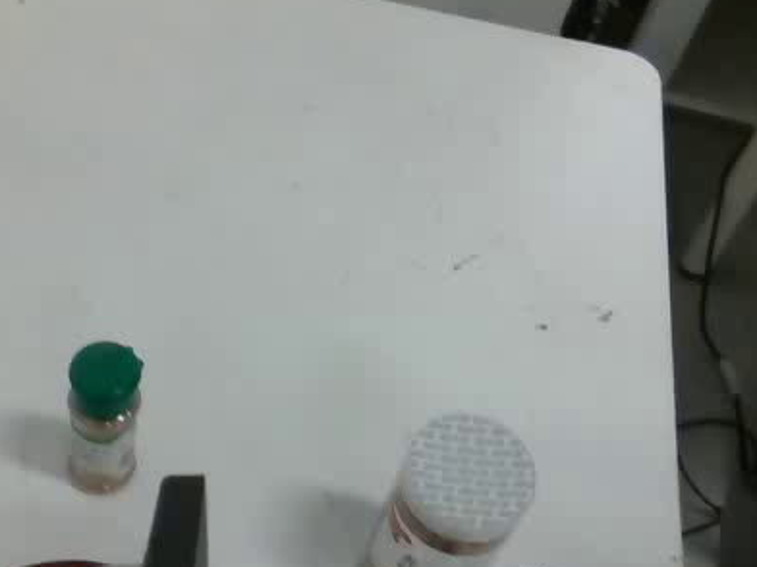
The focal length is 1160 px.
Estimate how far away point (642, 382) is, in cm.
76.5
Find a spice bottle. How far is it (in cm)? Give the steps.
Location: (107, 369)
Endpoints: (71, 415), (136, 419)
Apparent size = sqrt((136 - 71)**2 + (419 - 415)**2) = 65 px
Actual size ~ 3.4 cm
Distance = focal length * actual size / apparent size = 1160 * 3.4 / 65 = 60.7 cm
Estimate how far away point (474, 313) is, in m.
0.779
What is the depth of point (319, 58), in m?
0.902
